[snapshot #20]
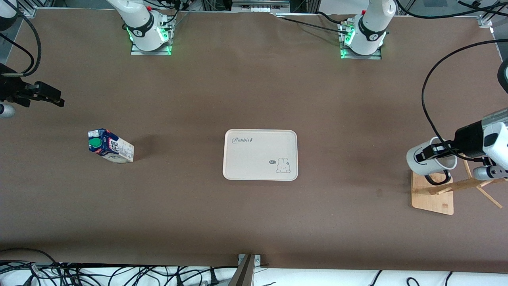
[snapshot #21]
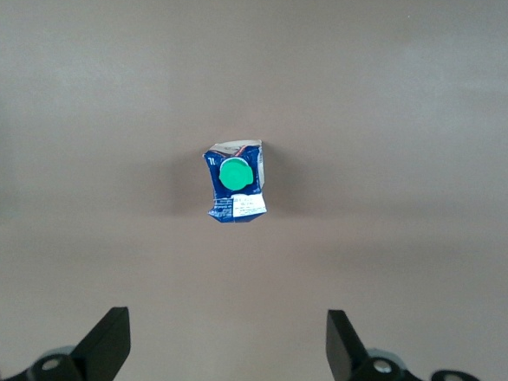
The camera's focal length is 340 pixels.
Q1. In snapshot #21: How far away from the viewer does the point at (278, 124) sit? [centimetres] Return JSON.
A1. {"estimate_cm": 53.0}

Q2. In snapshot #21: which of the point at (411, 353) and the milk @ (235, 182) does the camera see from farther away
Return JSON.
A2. {"estimate": "point at (411, 353)"}

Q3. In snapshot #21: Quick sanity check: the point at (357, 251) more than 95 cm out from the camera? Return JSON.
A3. {"estimate": false}

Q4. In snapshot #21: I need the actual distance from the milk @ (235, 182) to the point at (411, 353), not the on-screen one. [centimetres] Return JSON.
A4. {"estimate_cm": 51.0}

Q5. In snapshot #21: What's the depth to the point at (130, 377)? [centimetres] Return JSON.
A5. {"estimate_cm": 62.2}

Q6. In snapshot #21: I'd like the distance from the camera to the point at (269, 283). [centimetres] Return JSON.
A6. {"estimate_cm": 58.2}

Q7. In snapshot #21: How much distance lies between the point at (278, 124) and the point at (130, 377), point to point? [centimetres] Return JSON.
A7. {"estimate_cm": 54.0}

